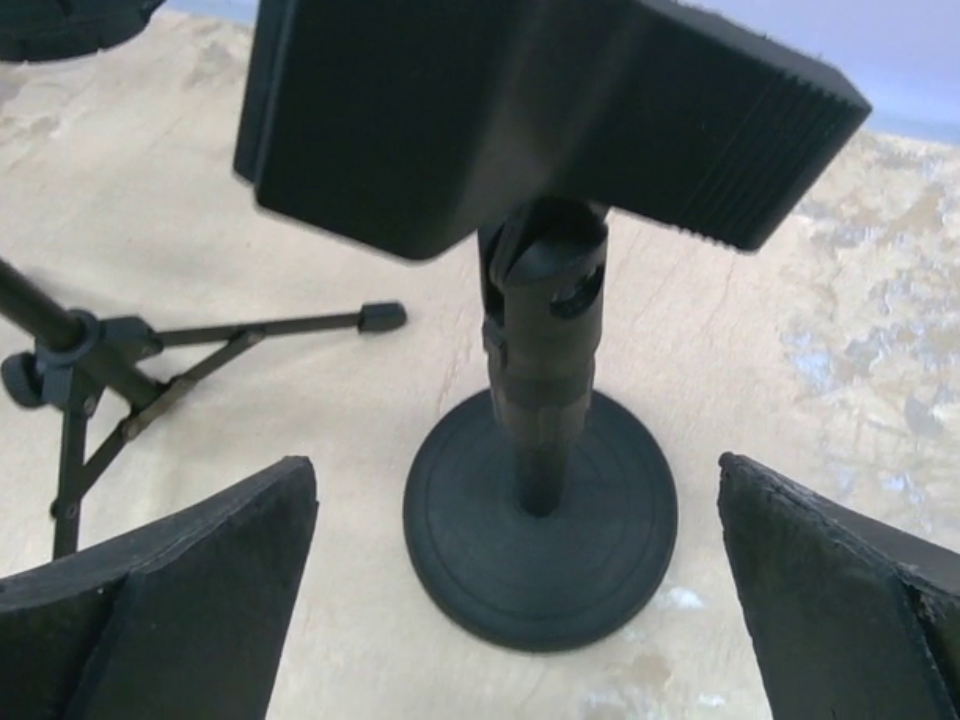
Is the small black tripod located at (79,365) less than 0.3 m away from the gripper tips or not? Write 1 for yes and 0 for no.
1

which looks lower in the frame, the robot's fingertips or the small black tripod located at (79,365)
the robot's fingertips

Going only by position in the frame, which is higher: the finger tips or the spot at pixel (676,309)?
the spot at pixel (676,309)

